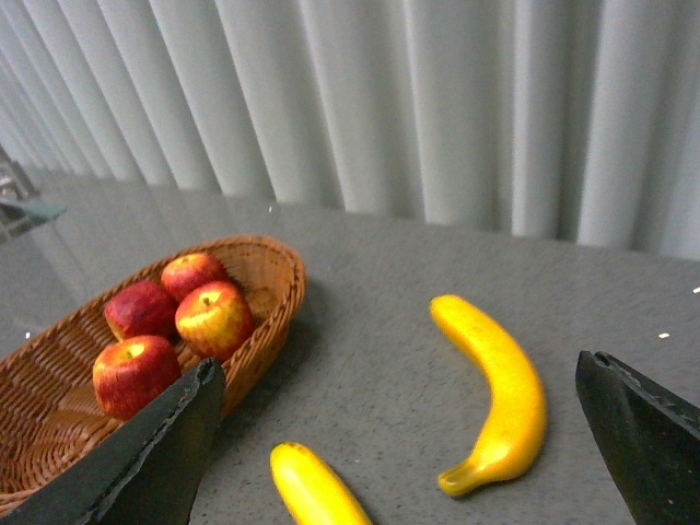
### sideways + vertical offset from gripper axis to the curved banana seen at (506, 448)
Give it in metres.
right 0.093 metres, down 0.171 metres

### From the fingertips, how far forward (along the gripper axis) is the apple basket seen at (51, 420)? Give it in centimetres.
20.5 centimetres

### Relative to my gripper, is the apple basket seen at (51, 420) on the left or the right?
left

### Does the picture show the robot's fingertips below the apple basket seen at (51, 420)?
no

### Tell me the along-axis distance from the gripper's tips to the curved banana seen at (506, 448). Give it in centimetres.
10.8 centimetres

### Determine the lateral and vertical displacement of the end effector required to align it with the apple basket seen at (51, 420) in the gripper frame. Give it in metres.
left 0.292 metres, down 0.261 metres

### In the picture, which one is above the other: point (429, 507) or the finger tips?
the finger tips

